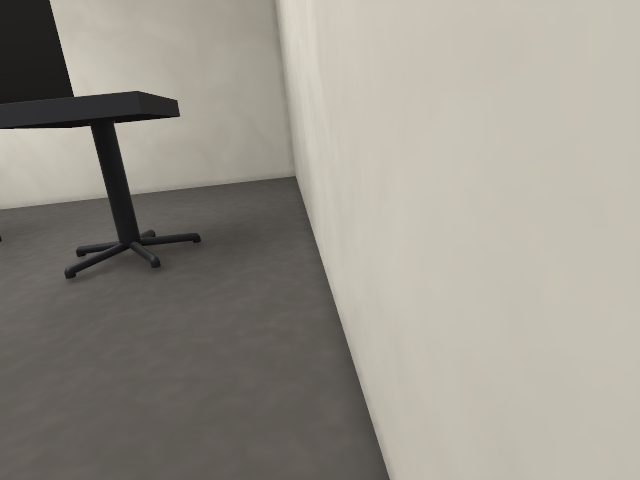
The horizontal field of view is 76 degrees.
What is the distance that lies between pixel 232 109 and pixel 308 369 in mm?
2654

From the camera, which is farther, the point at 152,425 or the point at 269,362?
the point at 269,362

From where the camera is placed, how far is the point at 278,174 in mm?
3137

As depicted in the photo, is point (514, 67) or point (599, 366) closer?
point (599, 366)

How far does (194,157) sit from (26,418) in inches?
103.14

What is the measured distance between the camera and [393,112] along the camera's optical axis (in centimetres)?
26.2

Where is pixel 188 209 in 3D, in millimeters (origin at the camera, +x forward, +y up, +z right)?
(2232, 167, -721)

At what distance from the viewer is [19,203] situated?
9.893ft

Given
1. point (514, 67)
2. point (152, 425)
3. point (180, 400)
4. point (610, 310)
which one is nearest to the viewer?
point (610, 310)

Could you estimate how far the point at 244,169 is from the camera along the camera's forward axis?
3.103 meters

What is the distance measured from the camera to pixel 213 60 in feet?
9.441

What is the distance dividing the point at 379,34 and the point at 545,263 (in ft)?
0.692

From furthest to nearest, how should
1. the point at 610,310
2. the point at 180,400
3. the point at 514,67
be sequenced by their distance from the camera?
the point at 180,400, the point at 514,67, the point at 610,310

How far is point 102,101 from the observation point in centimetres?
109.2

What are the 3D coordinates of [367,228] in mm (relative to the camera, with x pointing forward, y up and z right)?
(404, 11, 47)

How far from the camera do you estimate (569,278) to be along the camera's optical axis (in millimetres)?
112

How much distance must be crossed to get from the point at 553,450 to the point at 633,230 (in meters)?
0.080

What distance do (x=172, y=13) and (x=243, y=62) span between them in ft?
1.815

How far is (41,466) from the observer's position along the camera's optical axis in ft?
1.743

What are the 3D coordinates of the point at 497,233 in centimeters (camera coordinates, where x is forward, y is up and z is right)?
(14.8, 0.2, 6.5)

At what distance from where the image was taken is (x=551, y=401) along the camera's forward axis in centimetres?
12.7

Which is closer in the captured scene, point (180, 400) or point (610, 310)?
point (610, 310)

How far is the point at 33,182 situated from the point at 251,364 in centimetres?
308.4
